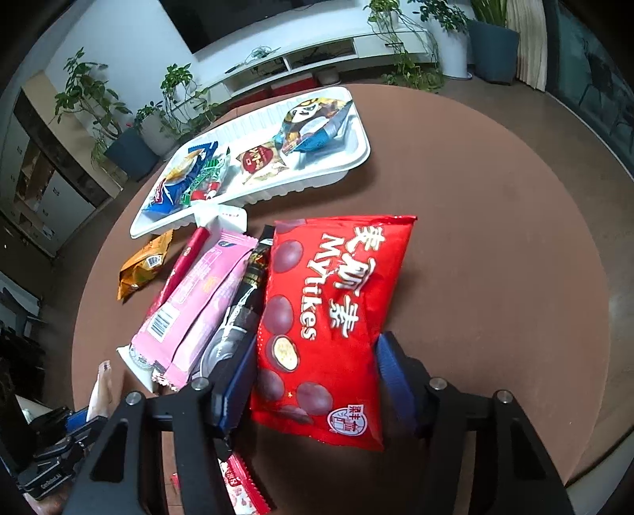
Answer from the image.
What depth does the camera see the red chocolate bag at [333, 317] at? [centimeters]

9.8 cm

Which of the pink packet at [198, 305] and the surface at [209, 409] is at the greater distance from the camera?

the pink packet at [198, 305]

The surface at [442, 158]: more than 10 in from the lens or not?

no

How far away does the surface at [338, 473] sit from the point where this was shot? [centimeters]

8.8 cm

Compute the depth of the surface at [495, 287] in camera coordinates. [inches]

4.3 in

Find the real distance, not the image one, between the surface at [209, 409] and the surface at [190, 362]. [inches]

2.2 in

